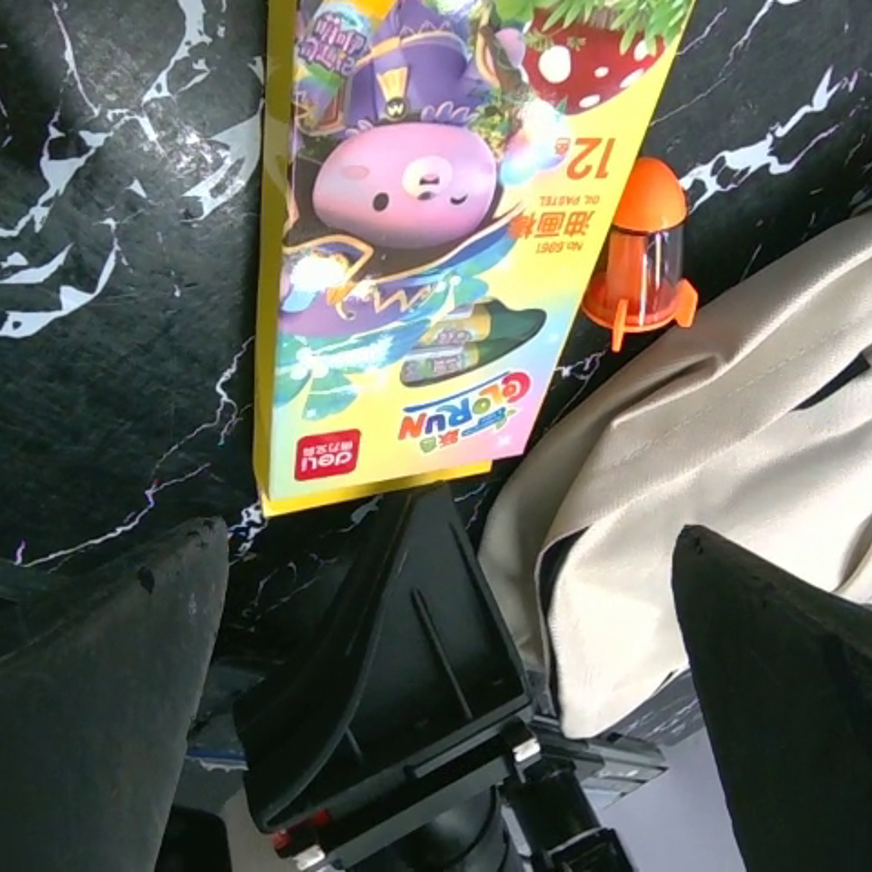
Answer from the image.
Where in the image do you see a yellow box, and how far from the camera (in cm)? (404, 235), 18cm
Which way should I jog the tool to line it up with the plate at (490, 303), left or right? This image doesn't seem to have a plate in it.
